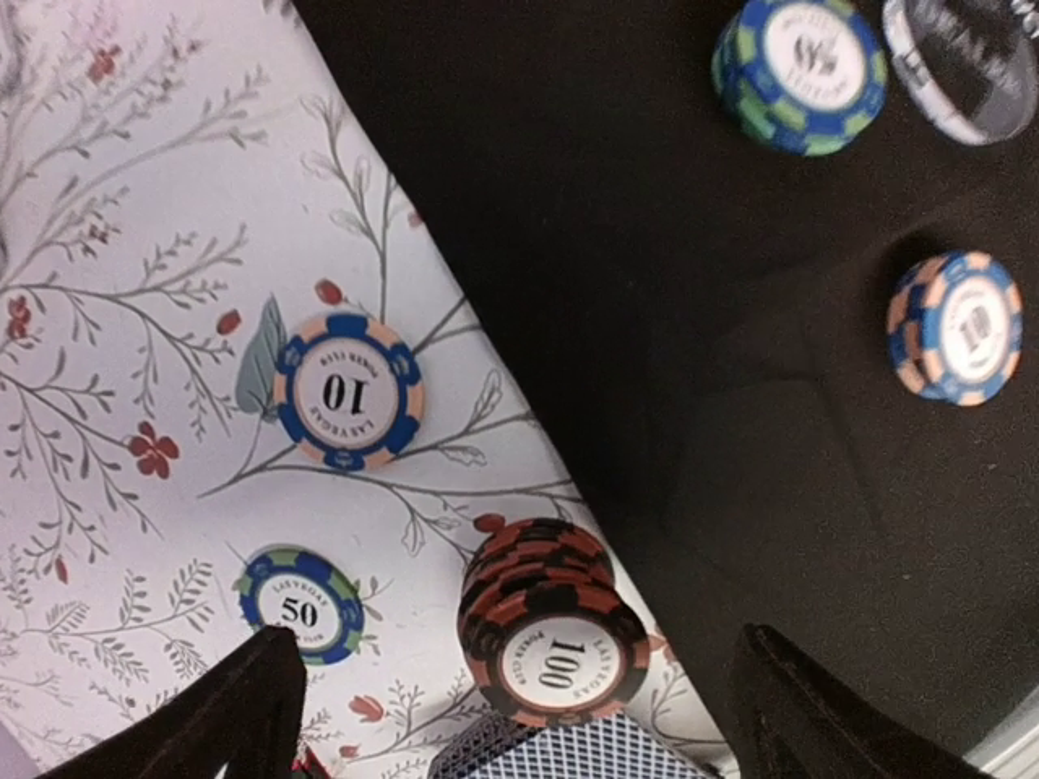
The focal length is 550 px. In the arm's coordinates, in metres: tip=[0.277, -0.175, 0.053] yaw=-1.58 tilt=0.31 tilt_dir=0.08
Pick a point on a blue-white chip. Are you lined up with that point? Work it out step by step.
Blue-white chip: at (348, 380)
Where the gripper would land: (518, 622)
Error right in the picture ≈ -0.042 m
Error up in the picture ≈ 0.047 m
Picture right, in the arm's axes = (cos(yaw), sin(yaw)) = (cos(-1.58), sin(-1.58)) = (-0.009, -1.000)
Picture up, in the arm's axes = (-sin(yaw), cos(yaw)) = (1.000, -0.009)
Move = error right × picture right + error up × picture up = -0.042 × (-0.009, -1.000) + 0.047 × (1.000, -0.009) = (0.047, 0.042) m
Target = tip + move = (0.277, -0.175) + (0.047, 0.042) = (0.324, -0.133) m
Length of the move = √(0.047² + 0.042²) = 0.063 m
Lined up (within 0.02 m)? 0.063 ≥ 0.02, so no
